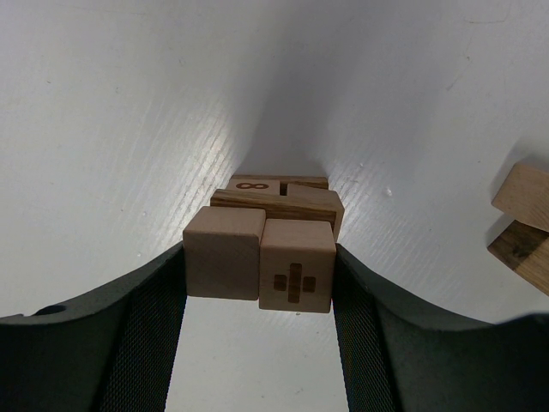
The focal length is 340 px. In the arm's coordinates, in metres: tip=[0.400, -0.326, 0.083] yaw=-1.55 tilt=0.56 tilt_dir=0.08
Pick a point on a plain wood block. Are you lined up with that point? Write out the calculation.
Plain wood block: at (521, 197)
Where the gripper would land: (259, 248)
Offset right in the picture ≈ 0.148 m
Offset up in the picture ≈ 0.009 m
Picture right, in the arm's axes = (cos(yaw), sin(yaw)) = (cos(-1.55), sin(-1.55)) = (0.021, -1.000)
Picture up, in the arm's axes = (-sin(yaw), cos(yaw)) = (1.000, 0.021)
Move = offset right × picture right + offset up × picture up = 0.148 × (0.021, -1.000) + 0.009 × (1.000, 0.021) = (0.012, -0.148) m
Goal = tip + move = (0.400, -0.326) + (0.012, -0.148) = (0.412, -0.474) m
Distance to move = √(0.012² + (-0.148)²) = 0.148 m
Lined up (within 0.02 m)? 0.148 ≥ 0.02, so no
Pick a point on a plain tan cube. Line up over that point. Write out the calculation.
Plain tan cube: at (221, 236)
Where the gripper would land: (259, 248)
Offset right in the picture ≈ -0.013 m
Offset up in the picture ≈ 0.013 m
Picture right, in the arm's axes = (cos(yaw), sin(yaw)) = (cos(-1.55), sin(-1.55)) = (0.021, -1.000)
Picture up, in the arm's axes = (-sin(yaw), cos(yaw)) = (1.000, 0.021)
Move = offset right × picture right + offset up × picture up = -0.013 × (0.021, -1.000) + 0.013 × (1.000, 0.021) = (0.013, 0.013) m
Goal = tip + move = (0.400, -0.326) + (0.013, 0.013) = (0.413, -0.313) m
Distance to move = √(0.013² + 0.013²) = 0.018 m
Lined up already (within 0.02 m)? 0.018 < 0.02, so yes
